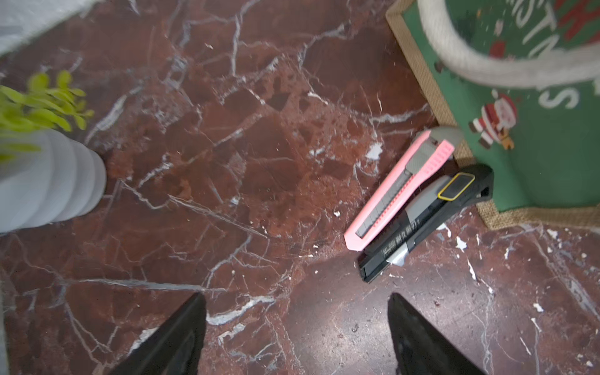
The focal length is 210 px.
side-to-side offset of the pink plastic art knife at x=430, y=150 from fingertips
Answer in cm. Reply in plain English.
Best guess: 13.4 centimeters to the right.

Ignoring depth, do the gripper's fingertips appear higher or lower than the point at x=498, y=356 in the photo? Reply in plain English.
The gripper's fingertips are higher in the photo.

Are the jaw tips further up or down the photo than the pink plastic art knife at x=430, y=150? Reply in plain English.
The jaw tips are further down in the photo.

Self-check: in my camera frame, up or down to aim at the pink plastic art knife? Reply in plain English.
Move up in the image.

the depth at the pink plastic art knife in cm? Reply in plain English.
Estimated at 21.5 centimeters.

